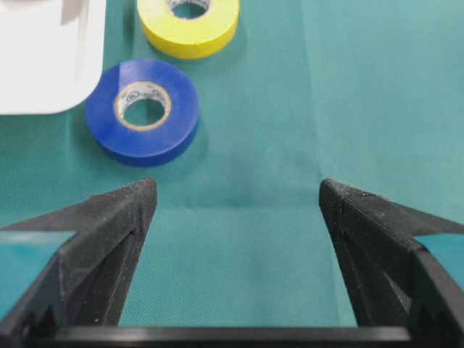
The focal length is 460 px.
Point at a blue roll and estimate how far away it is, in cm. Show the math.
Location: (135, 80)
Edges: (85, 112), (199, 112)
Apparent size = 199 - 85 = 114 px
True size ≈ 7.4 cm
Depth = focal length · true size / apparent size = 460 · 7.4 / 114 = 29.9 cm
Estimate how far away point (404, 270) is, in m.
0.095
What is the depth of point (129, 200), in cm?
13.8
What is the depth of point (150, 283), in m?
0.282
